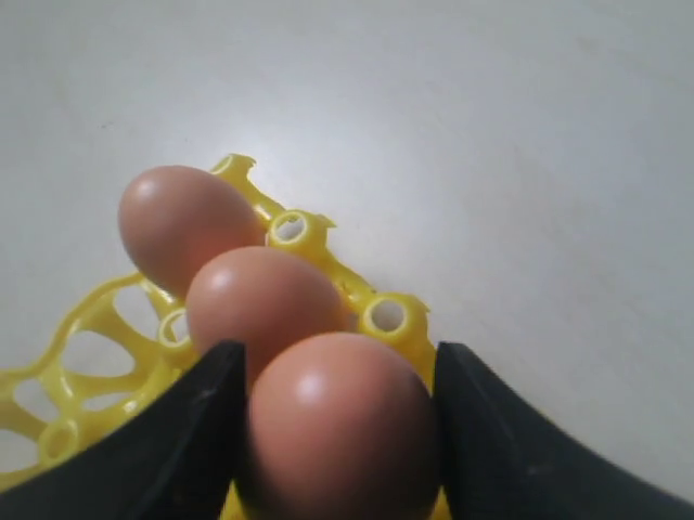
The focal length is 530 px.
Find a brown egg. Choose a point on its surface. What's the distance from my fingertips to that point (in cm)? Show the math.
Where the fingertips would meet: pixel (342, 379), depth ~ 12.0 cm
Brown egg: pixel (181, 216), depth ~ 16.3 cm
Ahead = object depth - fingertip depth = 16.3 - 12.0 = 4.3 cm
Right of the fingertips ~ -4.9 cm
Down from the fingertips ~ -3.8 cm
Total distance = sqrt(ahead**2 + right**2 + down**2) = sqrt(4.3**2 + (-4.9)**2 + (-3.8)**2) = 7.5 cm
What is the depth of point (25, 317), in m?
0.257
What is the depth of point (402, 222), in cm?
21.2
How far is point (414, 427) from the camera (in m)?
0.099
